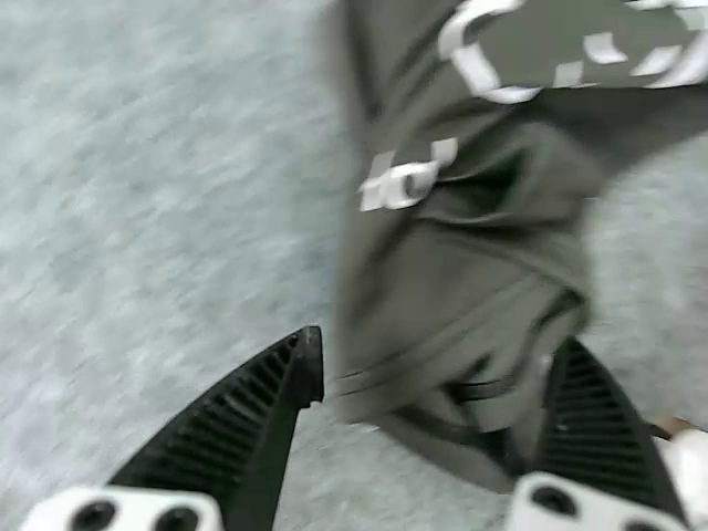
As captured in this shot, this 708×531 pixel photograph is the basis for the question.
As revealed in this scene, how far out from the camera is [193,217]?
0.609ft

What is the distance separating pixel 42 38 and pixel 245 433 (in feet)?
0.555

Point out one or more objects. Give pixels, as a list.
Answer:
- green shirt [476,254]

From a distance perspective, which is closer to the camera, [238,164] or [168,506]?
[168,506]

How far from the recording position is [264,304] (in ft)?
0.616

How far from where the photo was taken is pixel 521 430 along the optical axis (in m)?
0.167

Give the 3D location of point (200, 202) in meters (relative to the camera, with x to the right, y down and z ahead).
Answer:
(-0.052, -0.021, 0.186)

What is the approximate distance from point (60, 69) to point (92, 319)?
0.298 ft

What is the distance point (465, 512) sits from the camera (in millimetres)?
192

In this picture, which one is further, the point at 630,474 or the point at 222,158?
the point at 222,158

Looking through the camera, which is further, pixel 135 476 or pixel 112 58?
pixel 112 58

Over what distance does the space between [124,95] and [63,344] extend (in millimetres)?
92

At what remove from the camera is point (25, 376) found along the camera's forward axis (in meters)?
0.179

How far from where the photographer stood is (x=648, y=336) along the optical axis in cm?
20.2

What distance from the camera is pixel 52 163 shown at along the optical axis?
0.182 meters

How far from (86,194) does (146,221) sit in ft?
0.076

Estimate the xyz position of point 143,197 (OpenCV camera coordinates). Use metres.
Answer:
(-0.072, -0.023, 0.184)

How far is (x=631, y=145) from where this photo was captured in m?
0.201
